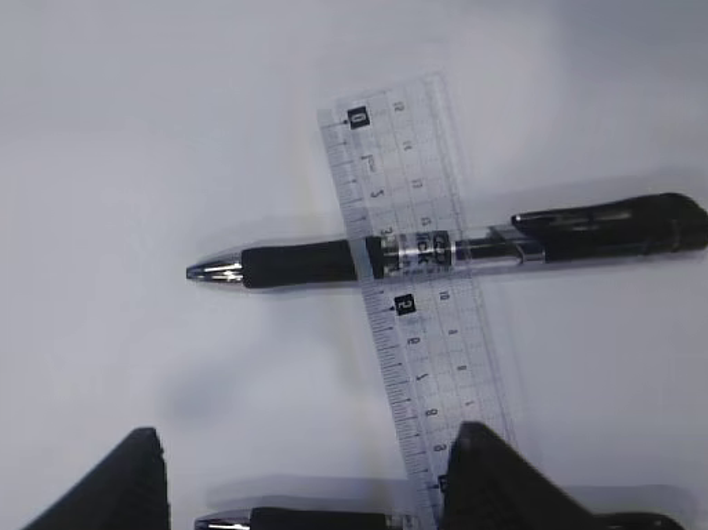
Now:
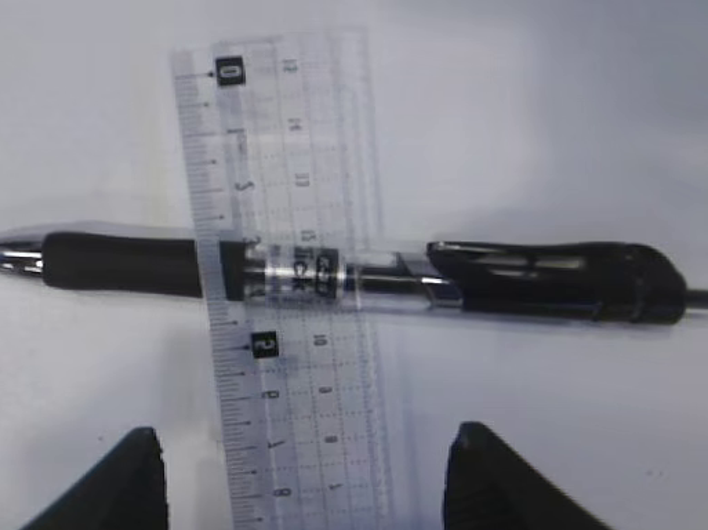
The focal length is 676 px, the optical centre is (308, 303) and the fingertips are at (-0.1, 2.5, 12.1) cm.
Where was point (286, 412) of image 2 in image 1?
[427, 352]
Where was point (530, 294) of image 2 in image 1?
[594, 242]
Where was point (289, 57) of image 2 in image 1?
[397, 100]
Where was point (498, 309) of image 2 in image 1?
[572, 257]
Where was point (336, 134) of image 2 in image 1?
[436, 148]
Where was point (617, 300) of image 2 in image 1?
[660, 236]
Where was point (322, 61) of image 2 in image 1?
[420, 99]
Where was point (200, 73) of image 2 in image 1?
[338, 122]
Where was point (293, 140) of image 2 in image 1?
[407, 156]
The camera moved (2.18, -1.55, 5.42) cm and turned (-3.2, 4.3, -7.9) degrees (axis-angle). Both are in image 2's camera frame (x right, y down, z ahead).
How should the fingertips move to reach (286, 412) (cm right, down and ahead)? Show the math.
Same point in image 1: (427, 352)
Lens distortion: small
Corrected for the turn = (427, 352) rotated by (3.2, -4.3, 7.9) degrees = (370, 326)
Shift in y = 326 - 412 = -86 px
Pixels from centre = 326 - 303 = 23 px
Depth = (focal length * move down - pixels from centre * move ahead) / shift = (676 * (-1.55) - 23 * 5.42) / (-86) = (-1047.8 - 124.66) / (-86) = -1172.46 / (-86) = 13.6 cm
Right of the camera = (x - centre x) * depth / focal length = (286 - 308) * 13.6 / 676 = -0.4 cm
Down from the camera = (y - centre y) * depth / focal length = (412 - 303) * 13.6 / 676 = 2.2 cm
From the fingertips = (right, down, depth) - fingertips = (-0.4, 2.2, 13.6) - (-0.1, 2.5, 12.1) = (-0.3, -0.3, 1.5) cm
Between the fingers? no
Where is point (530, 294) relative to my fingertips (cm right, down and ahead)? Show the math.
Same point in image 1: (594, 242)
Lens distortion: small
Corrected for the turn = (594, 242) rotated by (3.2, -4.3, 7.9) degrees = (545, 242)
Shift in y = 242 - 294 = -52 px
Pixels from centre = 242 - 303 = -61 px
Depth = (focal length * move down - pixels from centre * move ahead) / shift = (676 * (-1.55) - (-61) * 5.42) / (-52) = (-1047.8 - (-330.62)) / (-52) = -717.18 / (-52) = 13.8 cm
Right of the camera = (x - centre x) * depth / focal length = (530 - 308) * 13.8 / 676 = 4.5 cm
Down from the camera = (y - centre y) * depth / focal length = (294 - 303) * 13.8 / 676 = -0.2 cm
From the fingertips = (right, down, depth) - fingertips = (4.5, -0.2, 13.8) - (-0.1, 2.5, 12.1) = (4.6, -2.7, 1.7) cm
Between the fingers? no
